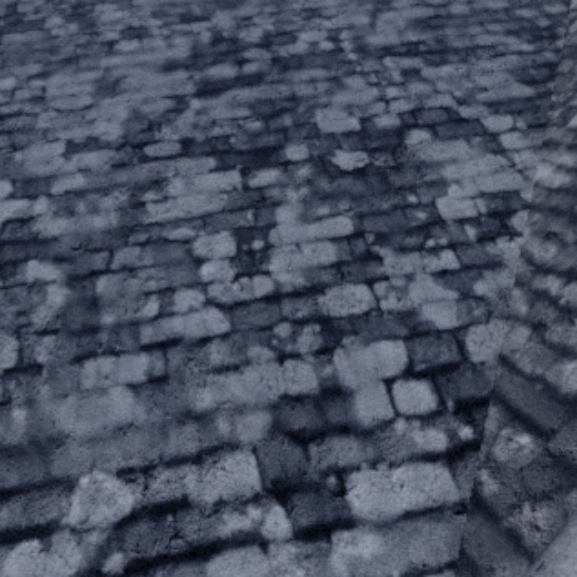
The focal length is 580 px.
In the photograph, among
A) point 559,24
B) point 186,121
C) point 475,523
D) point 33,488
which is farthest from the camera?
point 559,24

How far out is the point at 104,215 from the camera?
3.93 m

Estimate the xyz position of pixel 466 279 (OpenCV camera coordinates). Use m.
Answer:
(1.12, -0.10, 4.09)

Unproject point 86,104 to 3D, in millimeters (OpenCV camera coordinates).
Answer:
(-1629, -1481, 4350)

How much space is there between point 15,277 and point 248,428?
177 centimetres

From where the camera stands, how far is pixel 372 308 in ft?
12.8

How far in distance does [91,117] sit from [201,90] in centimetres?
93

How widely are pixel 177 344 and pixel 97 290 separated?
64 centimetres

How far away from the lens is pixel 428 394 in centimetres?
372

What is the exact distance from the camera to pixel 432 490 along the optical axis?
3.49 m

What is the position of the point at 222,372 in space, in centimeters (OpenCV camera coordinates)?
(-41, 48, 358)

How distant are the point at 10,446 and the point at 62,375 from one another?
1.53 feet

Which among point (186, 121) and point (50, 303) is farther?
point (186, 121)

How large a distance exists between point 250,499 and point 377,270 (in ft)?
5.37

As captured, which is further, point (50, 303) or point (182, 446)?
point (50, 303)

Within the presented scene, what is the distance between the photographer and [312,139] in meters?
4.47

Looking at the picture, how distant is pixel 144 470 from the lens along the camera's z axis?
3286 mm

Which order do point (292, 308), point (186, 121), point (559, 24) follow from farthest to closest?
point (559, 24), point (186, 121), point (292, 308)

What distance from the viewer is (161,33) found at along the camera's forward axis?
4809 millimetres

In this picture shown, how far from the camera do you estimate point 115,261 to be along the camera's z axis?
379cm

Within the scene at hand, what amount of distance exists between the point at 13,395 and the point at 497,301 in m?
3.05

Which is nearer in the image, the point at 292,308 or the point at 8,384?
the point at 8,384

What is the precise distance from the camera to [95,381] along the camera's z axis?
344 centimetres
